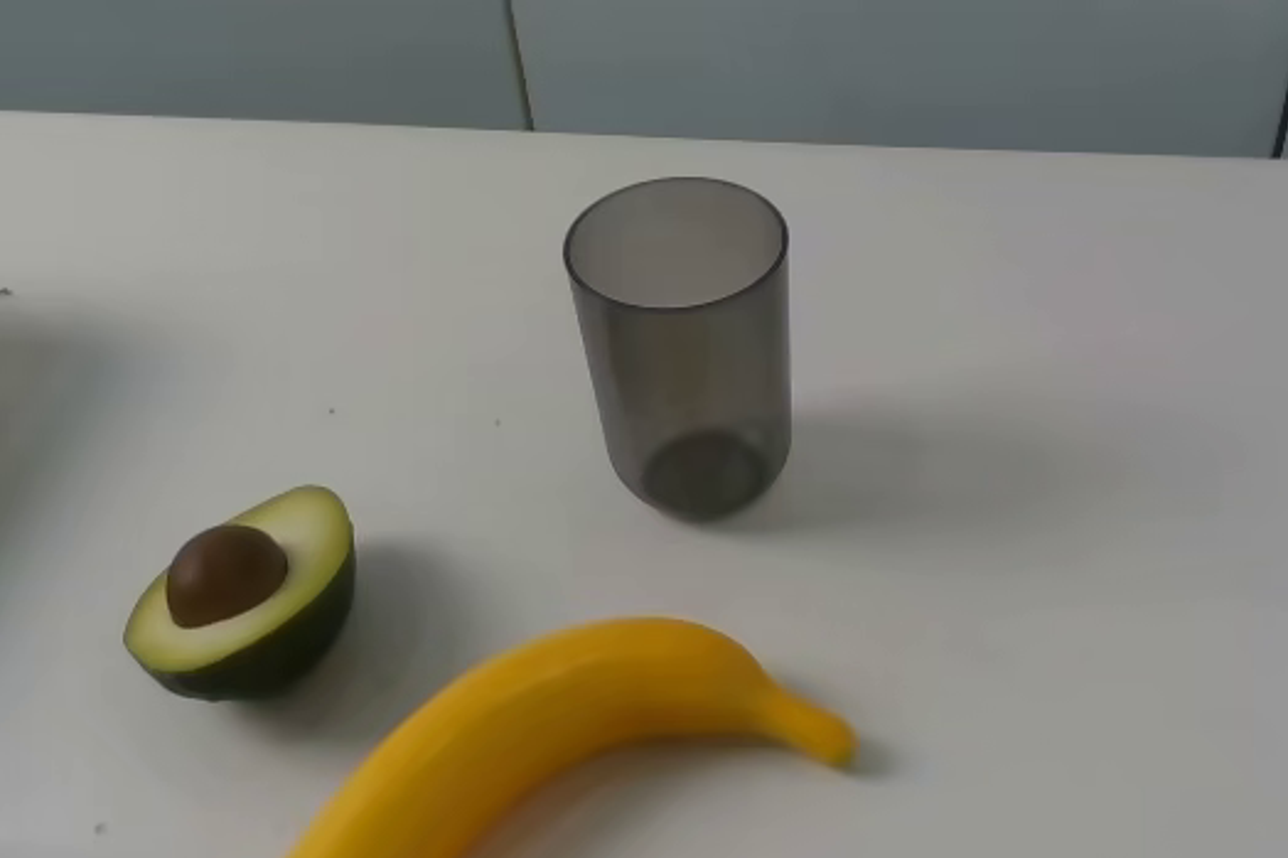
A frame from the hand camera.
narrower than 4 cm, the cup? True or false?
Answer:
false
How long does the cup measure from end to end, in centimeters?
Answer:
11 cm
